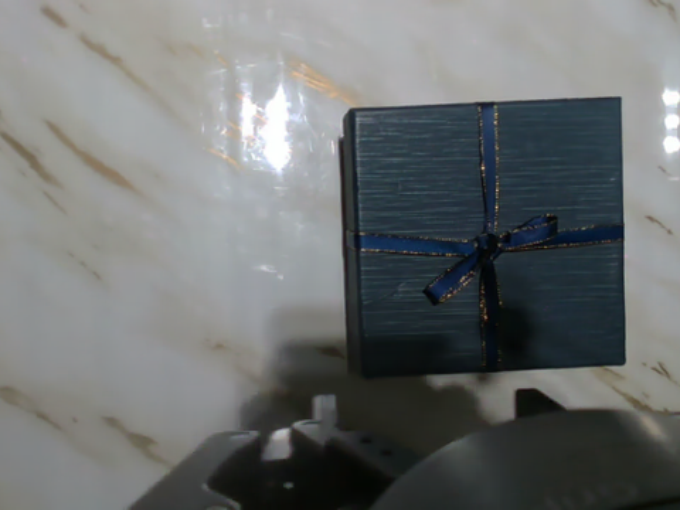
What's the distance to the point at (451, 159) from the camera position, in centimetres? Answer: 36 cm.
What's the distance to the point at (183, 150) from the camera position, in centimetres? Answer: 42 cm.
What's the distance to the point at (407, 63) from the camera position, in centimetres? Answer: 43 cm.
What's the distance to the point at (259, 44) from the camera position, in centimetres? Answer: 42 cm.
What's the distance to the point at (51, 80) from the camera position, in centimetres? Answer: 41 cm.
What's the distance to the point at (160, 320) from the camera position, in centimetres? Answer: 42 cm.
